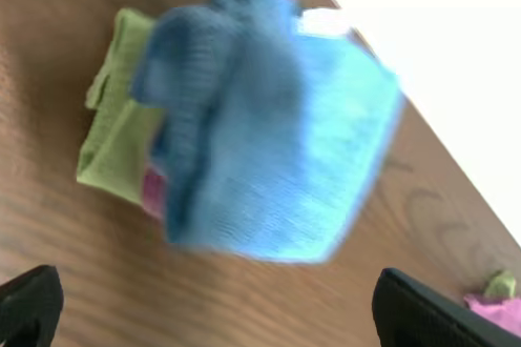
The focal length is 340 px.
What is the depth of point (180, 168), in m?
0.145
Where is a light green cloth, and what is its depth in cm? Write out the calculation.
Location: (125, 124)
Endpoints: (103, 188), (147, 17)
Size in pixels = √((147 - 103)² + (188 - 17)²) = 177 px
Actual size ≈ 10.6 cm
Depth = focal length × actual size / size in pixels = 340 × 10.6 / 177 = 20.4 cm
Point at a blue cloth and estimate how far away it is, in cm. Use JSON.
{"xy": [296, 177], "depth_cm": 13.5}
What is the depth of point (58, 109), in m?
0.194
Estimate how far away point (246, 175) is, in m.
0.137
